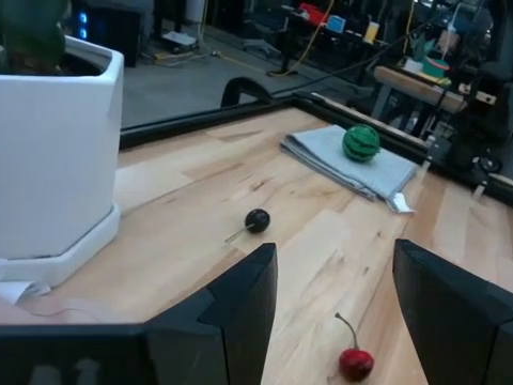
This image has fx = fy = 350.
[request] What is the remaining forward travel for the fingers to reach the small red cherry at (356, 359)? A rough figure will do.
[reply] Approximately 9 centimetres.
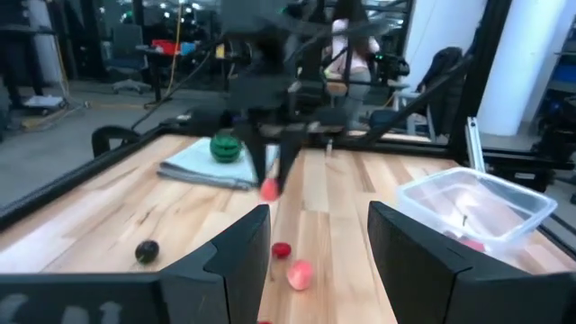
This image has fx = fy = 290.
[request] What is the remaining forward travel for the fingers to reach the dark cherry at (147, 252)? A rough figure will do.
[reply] Approximately 17 centimetres.
